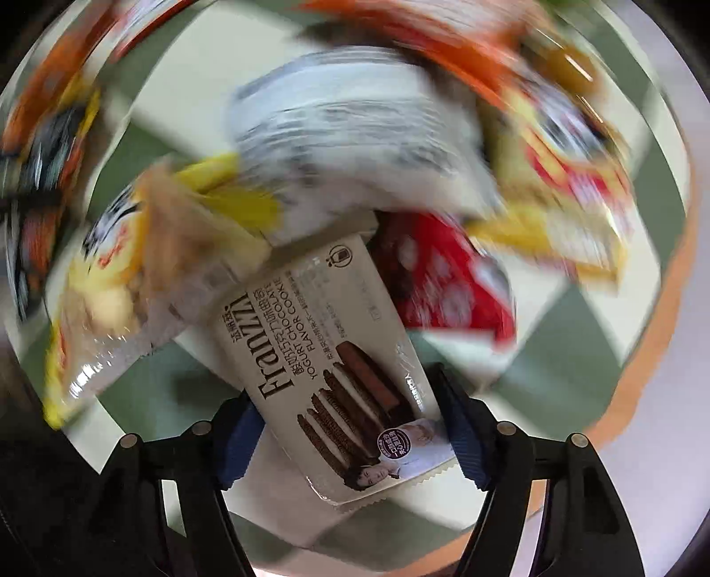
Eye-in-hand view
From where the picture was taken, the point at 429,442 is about 8.4 cm away.
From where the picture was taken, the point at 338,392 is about 8.2 cm away.
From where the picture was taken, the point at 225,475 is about 5.7 cm away.
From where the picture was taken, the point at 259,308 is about 8.1 cm away.
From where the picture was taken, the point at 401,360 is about 8.3 cm away.
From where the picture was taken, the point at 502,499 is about 4.1 cm away.
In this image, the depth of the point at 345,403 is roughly 8.2 cm.
